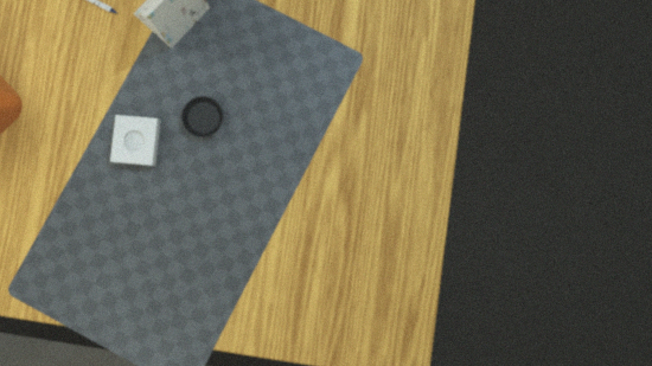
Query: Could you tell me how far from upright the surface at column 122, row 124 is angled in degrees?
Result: 89
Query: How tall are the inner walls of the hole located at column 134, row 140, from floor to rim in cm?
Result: 0.5
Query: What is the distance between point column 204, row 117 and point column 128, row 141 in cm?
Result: 10.1
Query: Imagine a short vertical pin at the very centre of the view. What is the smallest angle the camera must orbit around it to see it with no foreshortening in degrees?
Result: 86
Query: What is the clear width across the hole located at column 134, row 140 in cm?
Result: 2.7
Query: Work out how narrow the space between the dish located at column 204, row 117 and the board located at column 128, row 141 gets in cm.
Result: 3.0
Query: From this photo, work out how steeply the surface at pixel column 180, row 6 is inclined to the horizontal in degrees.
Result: 90
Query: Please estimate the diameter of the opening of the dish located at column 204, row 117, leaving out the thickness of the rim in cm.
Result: 5.2
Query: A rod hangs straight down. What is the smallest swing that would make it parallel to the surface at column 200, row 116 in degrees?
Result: 90
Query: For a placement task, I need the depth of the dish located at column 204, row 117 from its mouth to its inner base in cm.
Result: 0.9
